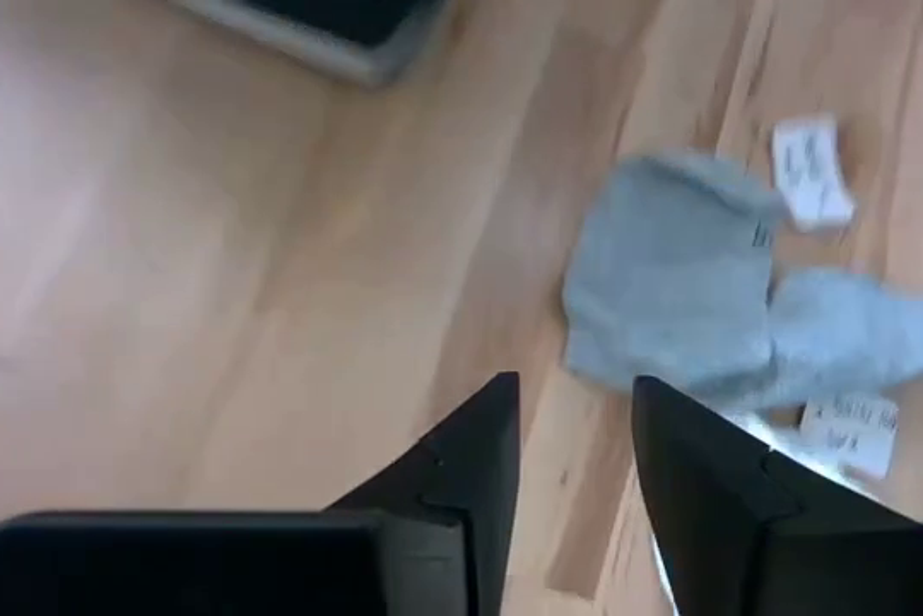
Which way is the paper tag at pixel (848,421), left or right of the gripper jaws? Pretty sure it's right.
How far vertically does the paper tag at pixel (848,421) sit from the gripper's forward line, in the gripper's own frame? Go 7.3 cm down.
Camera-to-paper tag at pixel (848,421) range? It's about 24.5 cm away.
